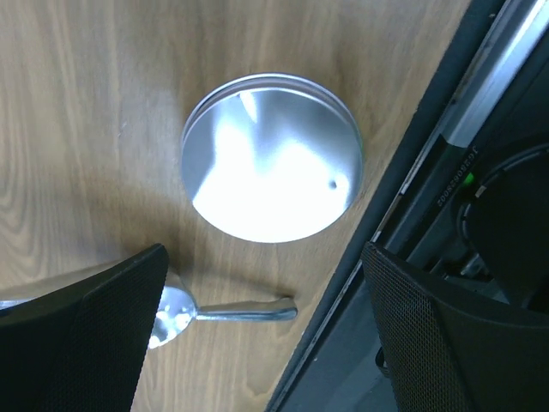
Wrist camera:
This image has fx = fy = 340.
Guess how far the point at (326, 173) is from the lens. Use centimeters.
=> 14.9
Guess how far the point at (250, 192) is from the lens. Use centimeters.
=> 15.5
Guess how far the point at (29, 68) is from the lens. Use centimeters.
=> 13.3
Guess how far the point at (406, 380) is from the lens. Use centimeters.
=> 10.1
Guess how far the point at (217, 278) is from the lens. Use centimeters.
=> 21.3
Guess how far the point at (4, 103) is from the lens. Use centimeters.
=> 14.2
